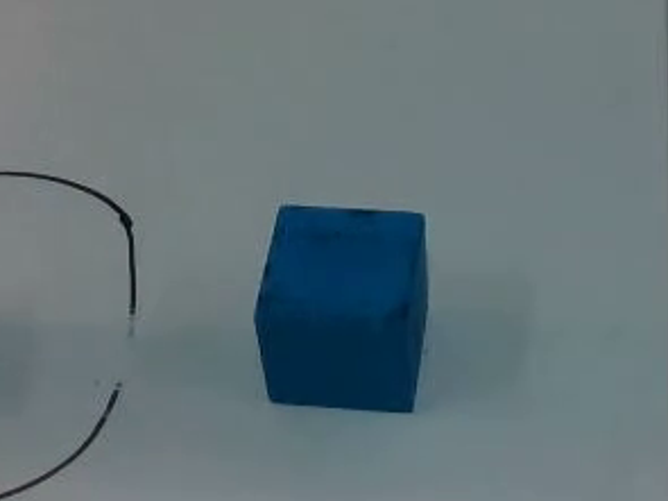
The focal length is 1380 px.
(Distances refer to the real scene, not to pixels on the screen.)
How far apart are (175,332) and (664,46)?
245mm

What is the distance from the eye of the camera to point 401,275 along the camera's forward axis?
0.444m

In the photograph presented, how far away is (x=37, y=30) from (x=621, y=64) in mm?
258

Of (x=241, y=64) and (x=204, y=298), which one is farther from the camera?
(x=241, y=64)

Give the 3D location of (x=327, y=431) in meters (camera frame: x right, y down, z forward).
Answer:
(-0.002, 0.062, 0.467)

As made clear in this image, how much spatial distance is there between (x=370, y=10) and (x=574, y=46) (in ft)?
0.306

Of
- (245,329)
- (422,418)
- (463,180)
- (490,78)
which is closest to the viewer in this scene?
(422,418)

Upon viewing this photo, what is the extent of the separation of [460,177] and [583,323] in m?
0.088

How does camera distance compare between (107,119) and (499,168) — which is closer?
(499,168)

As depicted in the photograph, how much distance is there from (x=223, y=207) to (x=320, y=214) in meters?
0.087

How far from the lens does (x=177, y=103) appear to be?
0.591 metres

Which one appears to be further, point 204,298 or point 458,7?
point 458,7

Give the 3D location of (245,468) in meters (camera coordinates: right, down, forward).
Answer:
(-0.029, 0.073, 0.460)

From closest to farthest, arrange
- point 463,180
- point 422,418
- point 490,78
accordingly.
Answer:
point 422,418 → point 463,180 → point 490,78

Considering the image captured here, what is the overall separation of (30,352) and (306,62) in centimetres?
18.1

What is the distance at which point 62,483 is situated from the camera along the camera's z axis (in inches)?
18.27

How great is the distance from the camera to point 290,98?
586 mm

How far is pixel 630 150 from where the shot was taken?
1.792ft

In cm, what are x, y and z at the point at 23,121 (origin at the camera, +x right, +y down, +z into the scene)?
(-12.8, -5.3, 59.1)

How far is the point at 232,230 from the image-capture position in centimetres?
53.6

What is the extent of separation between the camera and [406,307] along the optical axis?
439mm

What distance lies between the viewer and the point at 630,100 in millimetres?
567

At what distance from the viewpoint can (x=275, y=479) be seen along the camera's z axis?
0.456 metres
